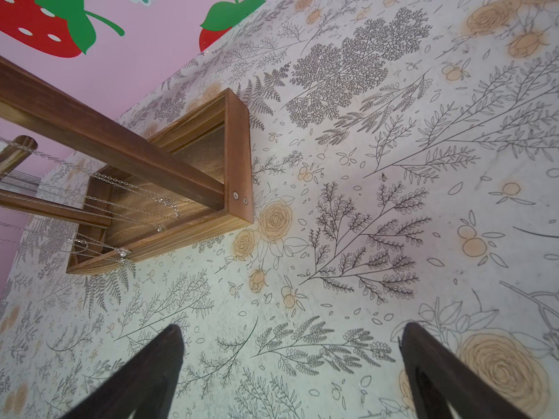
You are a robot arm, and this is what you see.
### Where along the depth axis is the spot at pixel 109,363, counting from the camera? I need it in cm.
30.4cm

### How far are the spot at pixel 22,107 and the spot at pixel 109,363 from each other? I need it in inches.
12.0in

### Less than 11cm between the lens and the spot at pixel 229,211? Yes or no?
no

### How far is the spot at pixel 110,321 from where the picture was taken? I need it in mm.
327mm

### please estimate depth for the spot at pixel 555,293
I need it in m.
0.125m

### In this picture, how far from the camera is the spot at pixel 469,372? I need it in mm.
67mm

